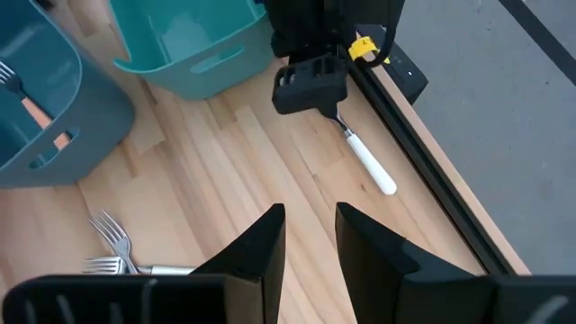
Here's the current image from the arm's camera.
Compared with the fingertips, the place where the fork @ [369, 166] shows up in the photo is higher.
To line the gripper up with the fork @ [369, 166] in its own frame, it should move 9 cm to the right and 7 cm down.
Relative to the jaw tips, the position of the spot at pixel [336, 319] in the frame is lower.
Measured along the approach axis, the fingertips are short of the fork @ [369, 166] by 23 cm.
